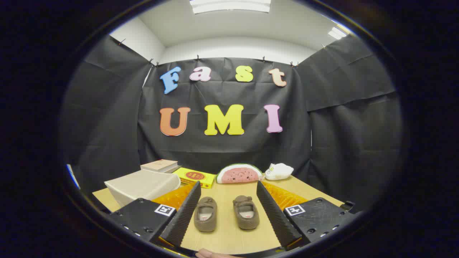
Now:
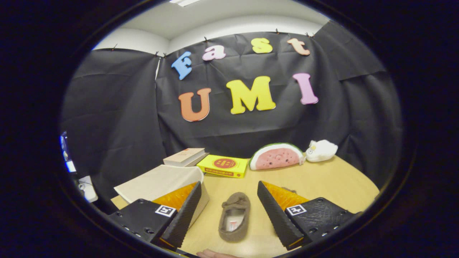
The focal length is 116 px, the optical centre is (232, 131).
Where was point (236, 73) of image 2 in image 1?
[215, 98]
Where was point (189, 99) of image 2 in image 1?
[169, 114]
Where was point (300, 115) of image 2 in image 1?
[264, 142]
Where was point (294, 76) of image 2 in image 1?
[265, 106]
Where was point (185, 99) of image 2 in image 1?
[166, 113]
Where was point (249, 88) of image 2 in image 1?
[224, 114]
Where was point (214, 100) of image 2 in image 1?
[191, 120]
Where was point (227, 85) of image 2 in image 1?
[205, 108]
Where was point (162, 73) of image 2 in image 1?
[150, 82]
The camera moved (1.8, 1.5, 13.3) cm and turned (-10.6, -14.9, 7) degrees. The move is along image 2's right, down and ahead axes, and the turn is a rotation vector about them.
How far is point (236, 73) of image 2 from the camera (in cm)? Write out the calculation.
Match in image 1: (215, 98)
Lens distortion: too large to triangulate
Estimated depth ≈ 88.5 cm
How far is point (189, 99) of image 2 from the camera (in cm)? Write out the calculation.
Match in image 1: (169, 114)
Lens distortion: too large to triangulate
Estimated depth ≈ 101.1 cm
